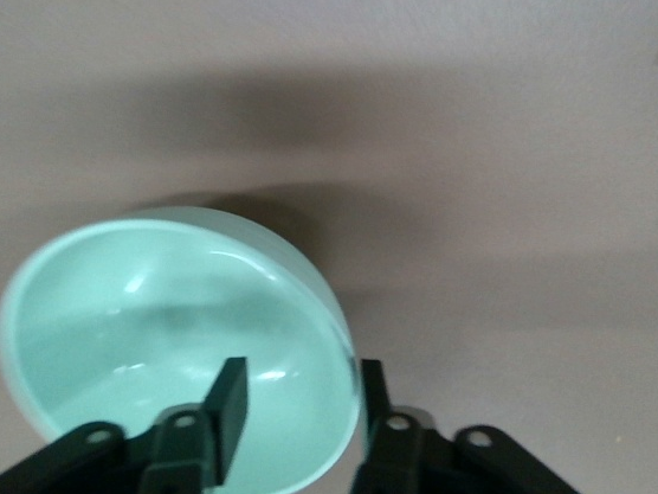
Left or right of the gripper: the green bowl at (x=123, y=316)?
Left
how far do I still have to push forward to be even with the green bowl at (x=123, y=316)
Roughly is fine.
0.03 m
